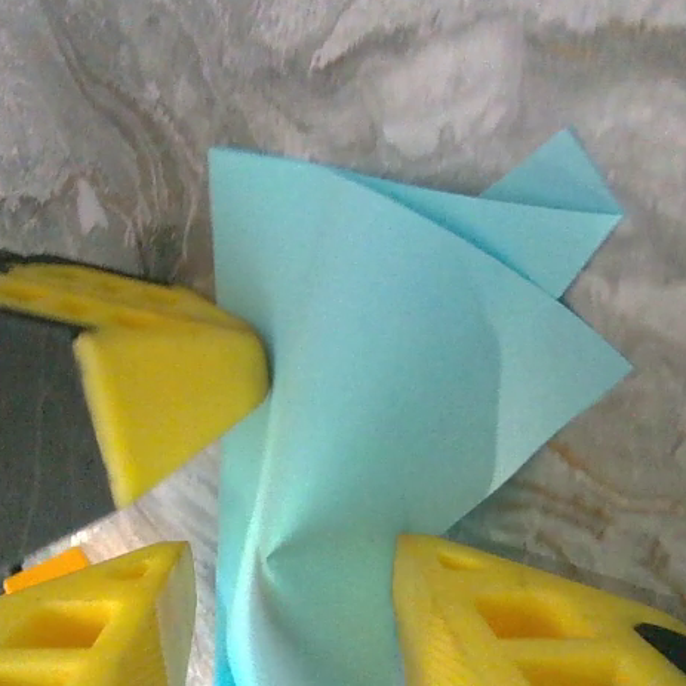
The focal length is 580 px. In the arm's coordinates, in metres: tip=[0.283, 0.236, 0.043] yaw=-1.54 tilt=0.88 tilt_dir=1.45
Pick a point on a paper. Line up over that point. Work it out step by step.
Paper: at (428, 356)
Spot straight below the gripper: (390, 508)
Offset right in the image: about 0.005 m
Offset up in the image: about 0.032 m
Image right, in the arm's axes = (cos(yaw), sin(yaw)) = (cos(-1.54), sin(-1.54)) = (0.031, -1.000)
Image up, in the arm's axes = (-sin(yaw), cos(yaw)) = (1.000, 0.031)
Move = offset right * image right + offset up * image up = 0.005 * (0.031, -1.000) + 0.032 * (1.000, 0.031) = (0.032, -0.004) m
Goal = tip + move = (0.283, 0.236) + (0.032, -0.004) = (0.315, 0.232) m
Distance to move = sqrt(0.032^2 + (-0.004)^2) = 0.032 m
Already lined up (within 0.02 m)? 0.032 >= 0.02, so no
